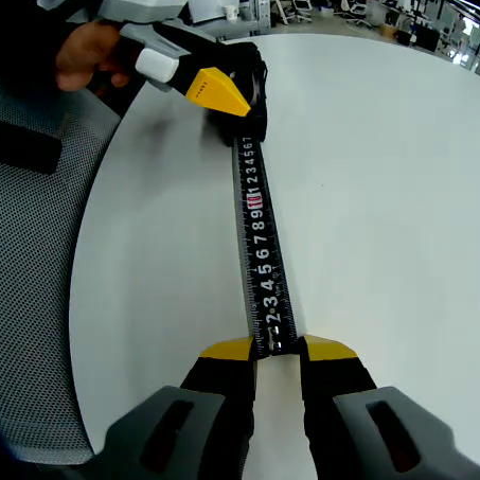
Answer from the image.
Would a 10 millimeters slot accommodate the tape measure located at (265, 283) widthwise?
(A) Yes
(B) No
B
